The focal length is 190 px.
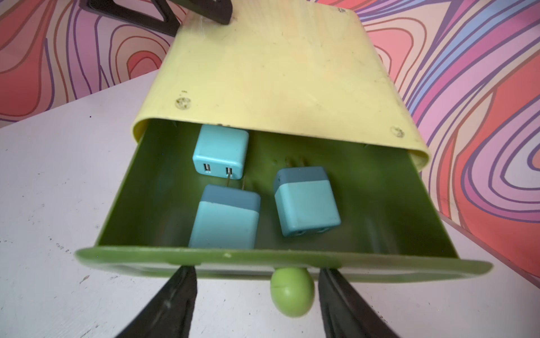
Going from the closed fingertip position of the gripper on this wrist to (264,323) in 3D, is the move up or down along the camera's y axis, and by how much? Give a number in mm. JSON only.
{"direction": "down", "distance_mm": 133}

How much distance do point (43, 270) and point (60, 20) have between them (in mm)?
407

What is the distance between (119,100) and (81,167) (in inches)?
6.30

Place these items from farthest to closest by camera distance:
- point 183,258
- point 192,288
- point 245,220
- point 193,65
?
1. point 193,65
2. point 245,220
3. point 192,288
4. point 183,258

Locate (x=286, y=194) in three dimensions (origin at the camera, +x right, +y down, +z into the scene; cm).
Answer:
(1.7, 1.6, 13.0)

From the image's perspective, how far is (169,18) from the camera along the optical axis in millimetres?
186

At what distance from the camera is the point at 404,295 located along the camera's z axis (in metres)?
0.285

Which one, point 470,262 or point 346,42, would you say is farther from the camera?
point 346,42

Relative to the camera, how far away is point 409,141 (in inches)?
5.07

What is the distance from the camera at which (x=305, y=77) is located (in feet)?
0.482

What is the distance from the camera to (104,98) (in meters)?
0.397

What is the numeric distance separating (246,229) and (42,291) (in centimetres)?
29.6

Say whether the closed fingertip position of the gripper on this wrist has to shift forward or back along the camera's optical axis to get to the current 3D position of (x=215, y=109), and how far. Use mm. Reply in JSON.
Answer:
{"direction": "forward", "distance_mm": 24}

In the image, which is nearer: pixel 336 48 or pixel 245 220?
pixel 245 220

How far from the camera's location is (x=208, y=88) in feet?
0.415

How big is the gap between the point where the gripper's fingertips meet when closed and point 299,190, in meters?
0.058

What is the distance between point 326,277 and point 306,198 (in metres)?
0.054

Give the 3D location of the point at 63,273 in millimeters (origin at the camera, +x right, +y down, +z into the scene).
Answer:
(-248, 122, 236)

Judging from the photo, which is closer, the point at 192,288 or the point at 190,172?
the point at 192,288

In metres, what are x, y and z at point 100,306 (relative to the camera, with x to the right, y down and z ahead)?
(-0.192, 0.154, 0.225)

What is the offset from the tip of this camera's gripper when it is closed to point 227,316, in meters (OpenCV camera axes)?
(-0.043, 0.123, 0.144)

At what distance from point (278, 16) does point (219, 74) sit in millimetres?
105

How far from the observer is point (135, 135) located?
12.2cm

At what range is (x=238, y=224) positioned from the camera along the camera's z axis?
10.9cm

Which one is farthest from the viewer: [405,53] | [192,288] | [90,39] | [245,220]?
[90,39]

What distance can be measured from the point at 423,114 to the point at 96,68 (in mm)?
681

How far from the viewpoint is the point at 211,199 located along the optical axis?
115 millimetres
